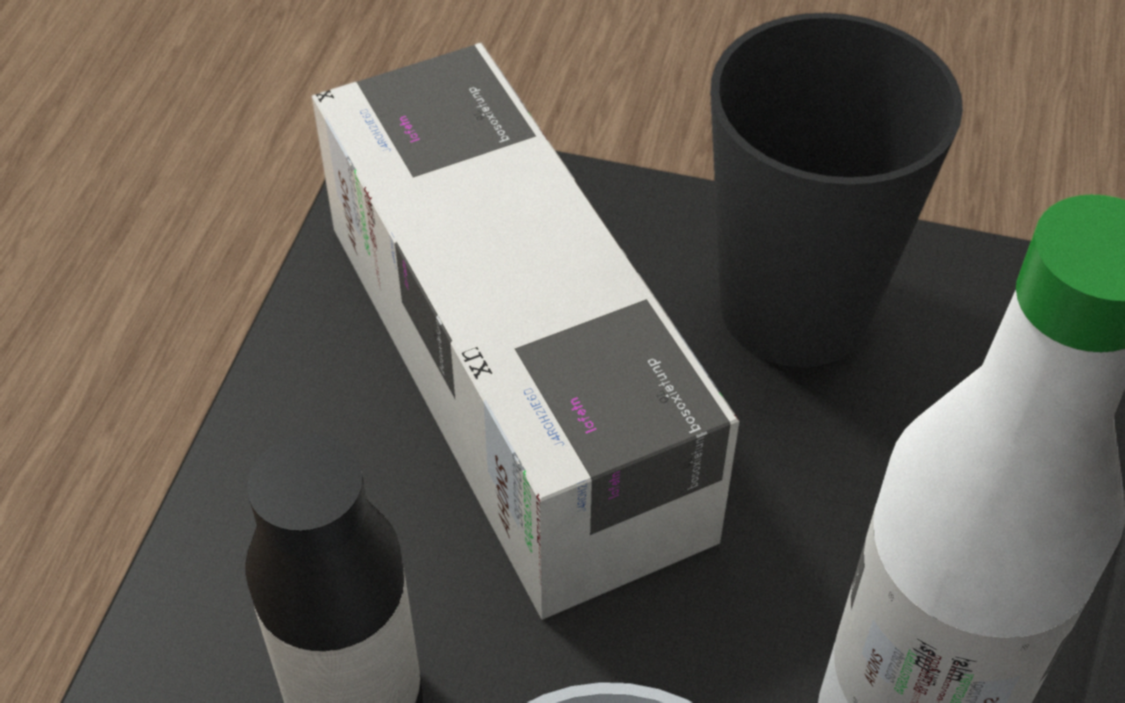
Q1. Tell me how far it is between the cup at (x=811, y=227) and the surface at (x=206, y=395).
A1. roughly 997 mm

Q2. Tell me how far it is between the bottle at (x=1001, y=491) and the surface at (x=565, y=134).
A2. roughly 1305 mm

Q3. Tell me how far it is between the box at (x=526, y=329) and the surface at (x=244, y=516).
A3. roughly 129 mm

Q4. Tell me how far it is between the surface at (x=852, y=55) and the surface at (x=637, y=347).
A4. roughly 143 mm

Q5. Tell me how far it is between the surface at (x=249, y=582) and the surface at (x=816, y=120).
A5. roughly 281 mm

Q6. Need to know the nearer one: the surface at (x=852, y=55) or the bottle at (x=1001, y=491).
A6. the bottle at (x=1001, y=491)

